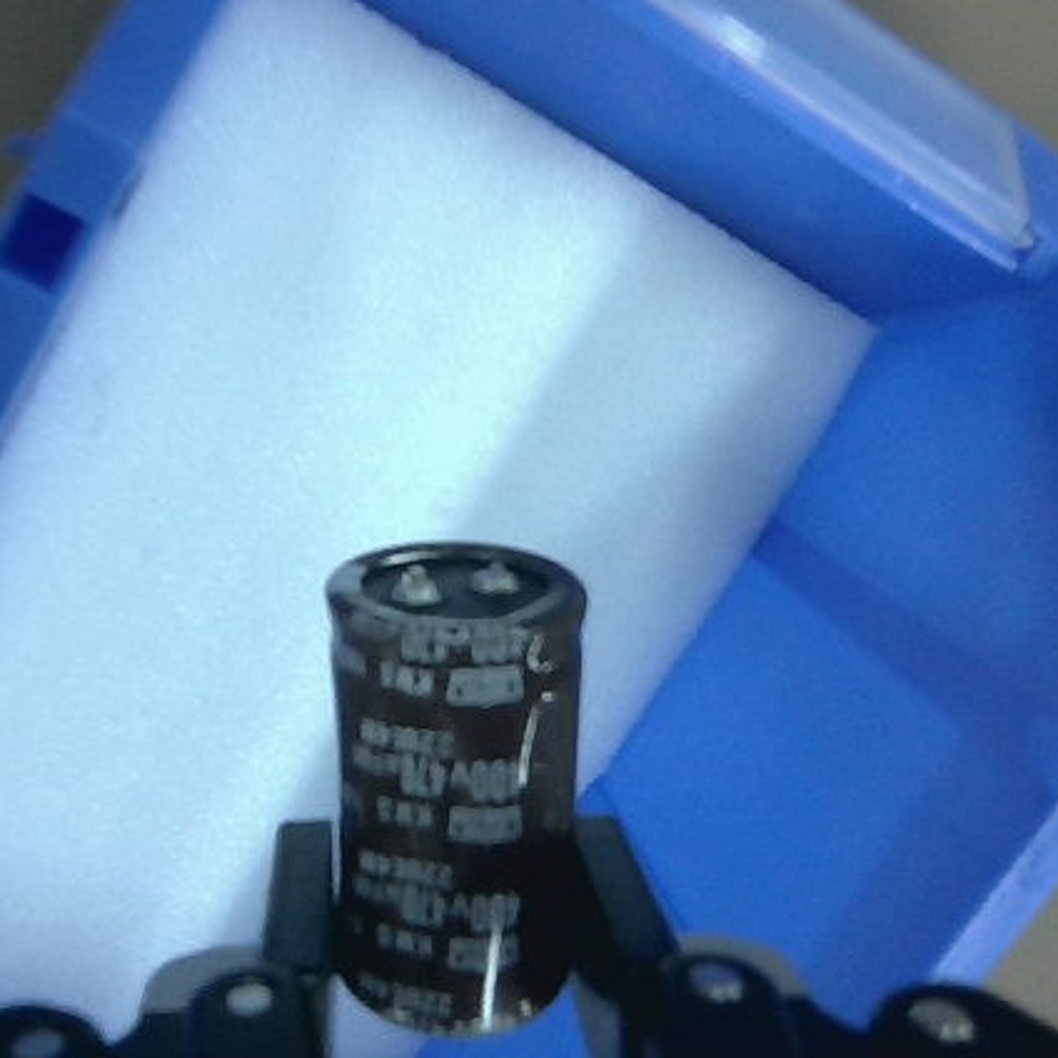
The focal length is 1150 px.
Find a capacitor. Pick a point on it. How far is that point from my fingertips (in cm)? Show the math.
Where the fingertips would meet: at (447, 885), depth ≈ 16.0 cm
Capacitor: at (452, 782), depth ≈ 13.0 cm
Ahead = object depth - fingertip depth = 13.0 - 16.0 = -3.0 cm
Right of the fingertips ≈ -0.1 cm
Down from the fingertips ≈ -2.3 cm
Total distance = √(ahead² + right² + down²) = √((-3.0)² + (-0.1)² + (-2.3)²) = 3.8 cm
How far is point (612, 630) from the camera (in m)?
0.33
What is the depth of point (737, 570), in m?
0.33
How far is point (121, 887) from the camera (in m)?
0.32
